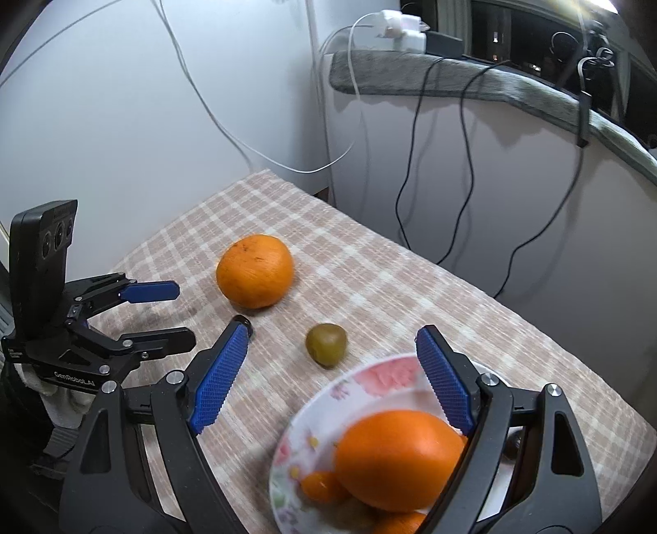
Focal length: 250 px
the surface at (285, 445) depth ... 12.4 centimetres
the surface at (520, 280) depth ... 34.3 centimetres
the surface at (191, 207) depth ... 37.2 centimetres
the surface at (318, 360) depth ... 18.3 centimetres
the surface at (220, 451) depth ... 14.1 centimetres
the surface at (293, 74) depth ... 37.1 centimetres
